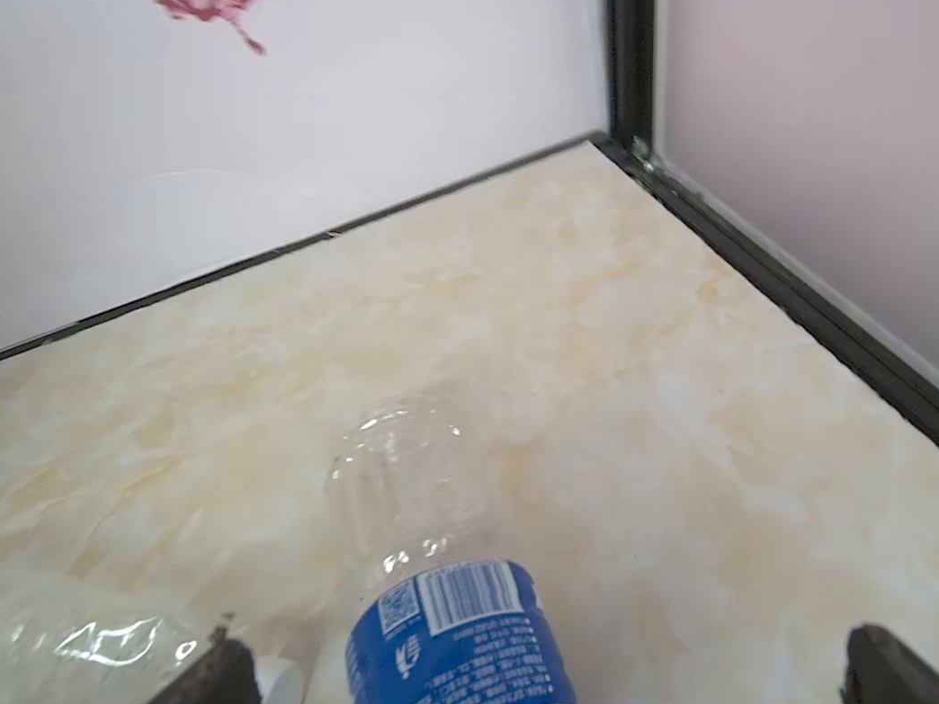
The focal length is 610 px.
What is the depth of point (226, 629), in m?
0.245
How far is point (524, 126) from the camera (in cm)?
50.8
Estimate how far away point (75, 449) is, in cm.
31.9
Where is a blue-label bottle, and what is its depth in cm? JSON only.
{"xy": [458, 693], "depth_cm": 16.2}
